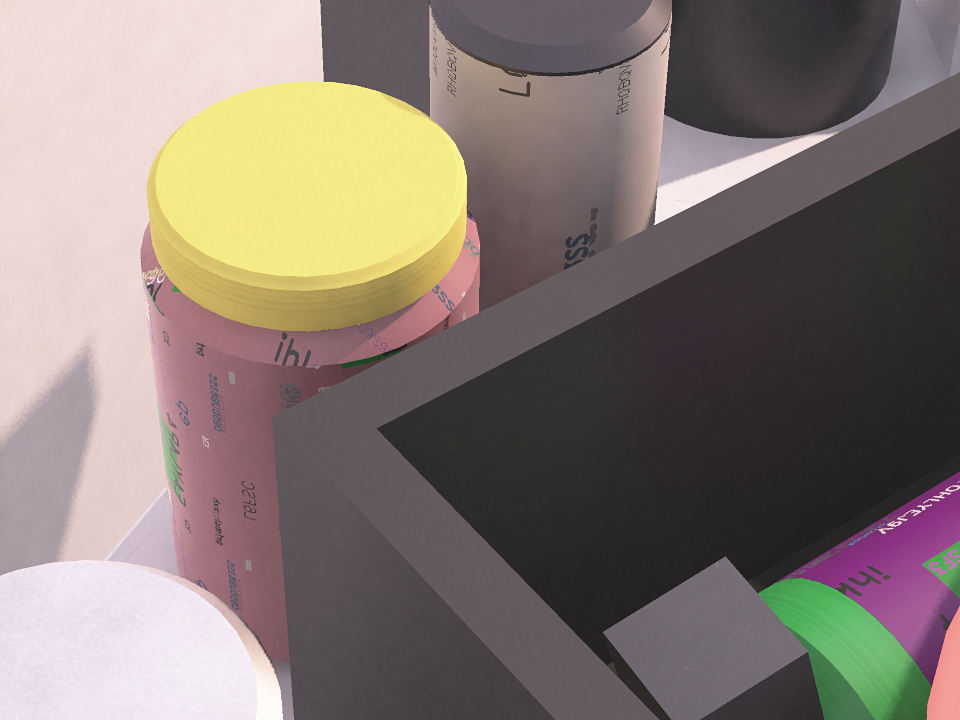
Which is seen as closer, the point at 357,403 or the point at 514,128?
the point at 357,403

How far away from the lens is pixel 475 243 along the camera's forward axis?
50.5 centimetres

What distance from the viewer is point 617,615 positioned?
541 mm

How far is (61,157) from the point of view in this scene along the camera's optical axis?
0.96 metres

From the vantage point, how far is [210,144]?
497 mm

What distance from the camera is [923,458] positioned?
1.932 ft

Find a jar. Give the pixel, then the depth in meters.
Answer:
(286, 298), 0.470 meters

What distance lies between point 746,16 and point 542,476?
221mm

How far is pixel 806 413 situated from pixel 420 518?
14.1 cm

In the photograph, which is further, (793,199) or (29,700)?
(793,199)

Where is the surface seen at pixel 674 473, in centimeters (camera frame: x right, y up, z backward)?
(4.2, -2.5, -51.9)

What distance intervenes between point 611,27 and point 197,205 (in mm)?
97

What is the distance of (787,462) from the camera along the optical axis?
21.55 inches

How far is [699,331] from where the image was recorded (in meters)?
0.49

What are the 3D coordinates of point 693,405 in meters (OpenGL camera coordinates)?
(0.045, -0.010, -0.507)

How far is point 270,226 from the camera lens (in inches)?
18.87

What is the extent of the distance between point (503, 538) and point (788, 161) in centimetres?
9.9

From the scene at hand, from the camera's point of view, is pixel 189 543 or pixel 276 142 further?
pixel 189 543
